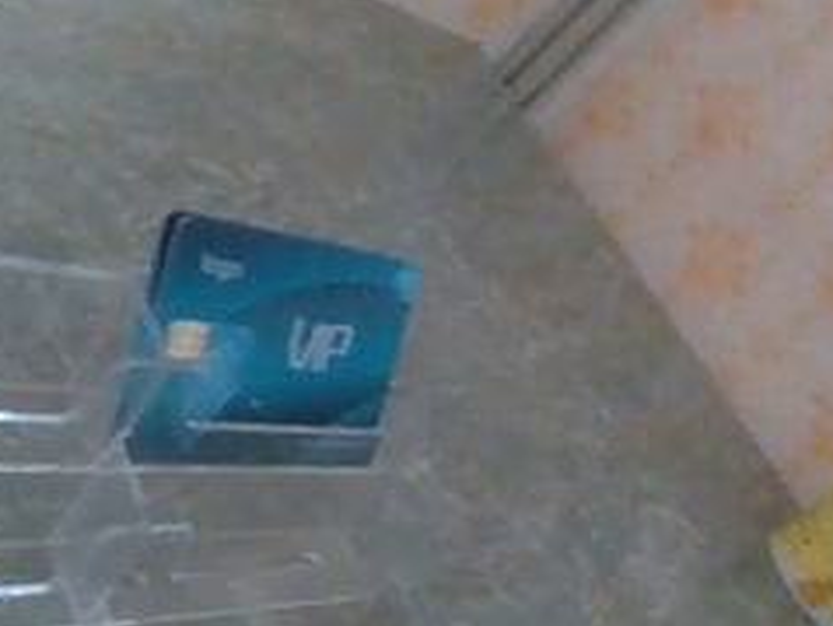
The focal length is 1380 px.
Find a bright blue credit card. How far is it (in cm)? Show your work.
Location: (274, 347)
Edges: (245, 461), (293, 236)
Apparent size = √((293 − 245)² + (461 − 236)²) = 230 px
Physical size ≈ 5.4 cm
Distance = focal length × physical size / apparent size = 1380 × 5.4 / 230 = 32.4 cm
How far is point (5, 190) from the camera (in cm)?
45.0
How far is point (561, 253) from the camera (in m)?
0.79
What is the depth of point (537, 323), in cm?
69.4
